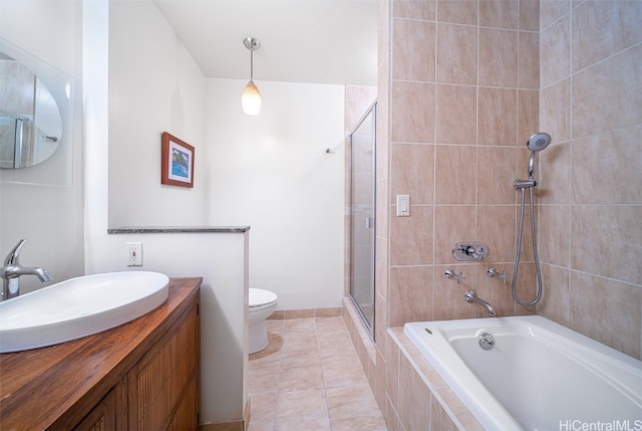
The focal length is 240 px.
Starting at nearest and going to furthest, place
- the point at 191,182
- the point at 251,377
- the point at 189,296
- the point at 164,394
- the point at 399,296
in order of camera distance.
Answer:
the point at 164,394 → the point at 189,296 → the point at 399,296 → the point at 251,377 → the point at 191,182

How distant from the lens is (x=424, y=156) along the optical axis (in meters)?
1.31

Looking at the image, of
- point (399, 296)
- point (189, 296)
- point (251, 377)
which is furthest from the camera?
point (251, 377)

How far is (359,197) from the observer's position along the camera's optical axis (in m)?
2.21

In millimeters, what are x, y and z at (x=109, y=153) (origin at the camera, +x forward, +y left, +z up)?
(1215, 1056, 311)

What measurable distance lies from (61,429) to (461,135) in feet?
5.69

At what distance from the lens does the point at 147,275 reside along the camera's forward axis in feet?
3.50

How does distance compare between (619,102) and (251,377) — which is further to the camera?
(251,377)

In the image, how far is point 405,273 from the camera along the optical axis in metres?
1.32

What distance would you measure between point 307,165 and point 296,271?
112 cm

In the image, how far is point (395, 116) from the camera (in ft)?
4.24

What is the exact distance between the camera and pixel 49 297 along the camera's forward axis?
0.85 m

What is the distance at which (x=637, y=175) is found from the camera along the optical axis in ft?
3.28

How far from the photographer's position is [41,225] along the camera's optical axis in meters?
1.00

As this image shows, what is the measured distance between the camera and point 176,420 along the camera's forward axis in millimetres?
938

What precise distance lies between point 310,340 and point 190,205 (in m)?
1.59

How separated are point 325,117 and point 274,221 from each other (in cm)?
121

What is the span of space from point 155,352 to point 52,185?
2.90 feet

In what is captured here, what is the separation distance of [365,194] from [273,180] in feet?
3.30

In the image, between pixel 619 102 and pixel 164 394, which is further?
pixel 619 102

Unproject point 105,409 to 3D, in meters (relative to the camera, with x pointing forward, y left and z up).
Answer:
(0.57, 0.50, -0.45)

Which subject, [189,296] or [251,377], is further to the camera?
[251,377]

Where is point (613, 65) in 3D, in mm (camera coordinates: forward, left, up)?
(1068, -1286, 657)
